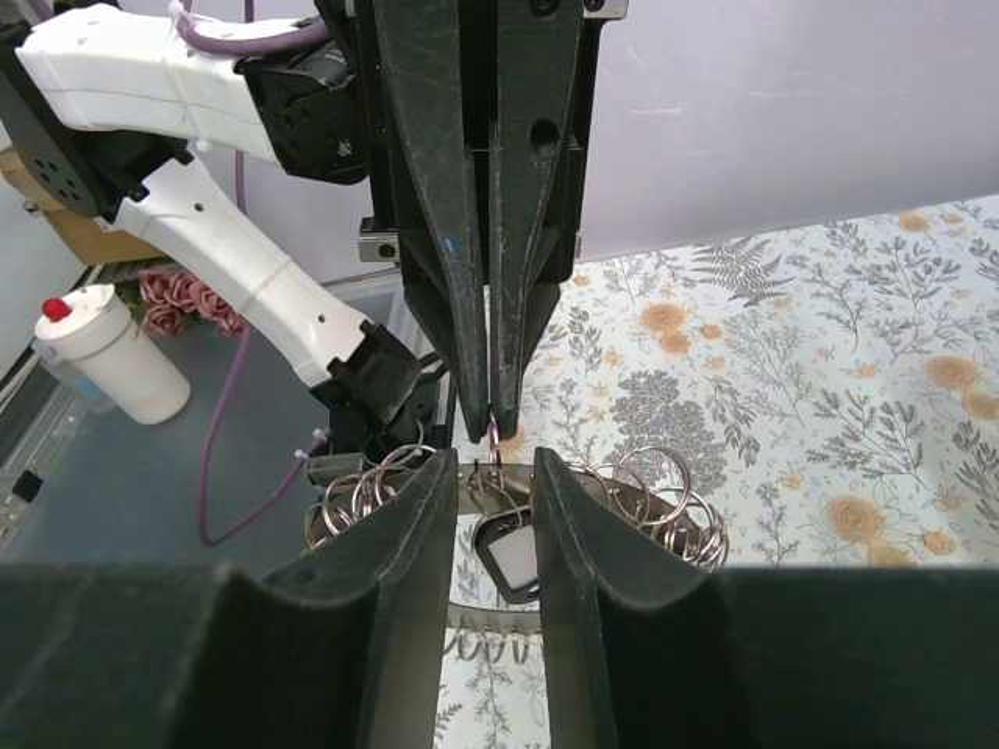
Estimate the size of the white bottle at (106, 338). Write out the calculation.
Actual size ≈ 17.1 cm
Endpoints: (61, 300), (183, 403)
Size in pixels = √((183 - 61)² + (403 - 300)²) = 160 px
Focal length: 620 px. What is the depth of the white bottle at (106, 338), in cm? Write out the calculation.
Depth = focal length · actual size / size in pixels = 620 · 17.1 / 160 = 66.3 cm
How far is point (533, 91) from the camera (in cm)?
16.0
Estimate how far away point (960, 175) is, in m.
0.722
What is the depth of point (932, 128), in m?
0.685
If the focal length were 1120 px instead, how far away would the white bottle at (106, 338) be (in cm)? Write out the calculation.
Depth = focal length · actual size / size in pixels = 1120 · 17.1 / 160 = 119.7 cm
